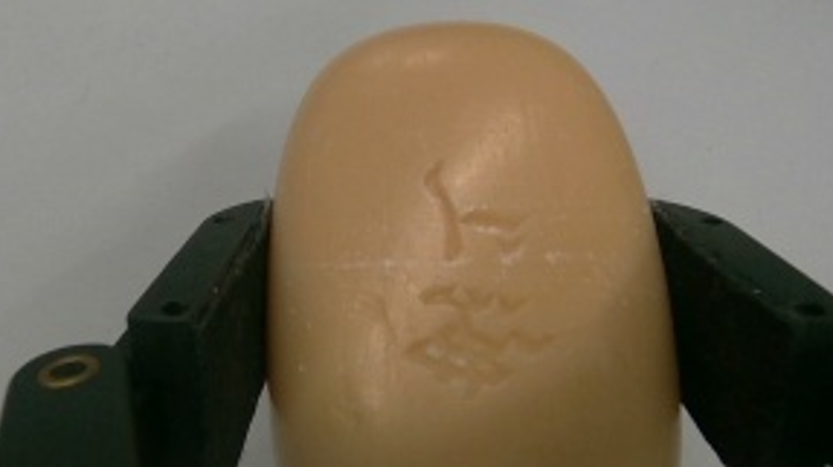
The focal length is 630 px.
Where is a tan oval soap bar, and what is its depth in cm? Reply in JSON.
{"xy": [474, 378], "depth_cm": 7.5}
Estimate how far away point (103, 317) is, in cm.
14.5
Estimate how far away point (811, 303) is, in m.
0.069
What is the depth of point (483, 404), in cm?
7.4
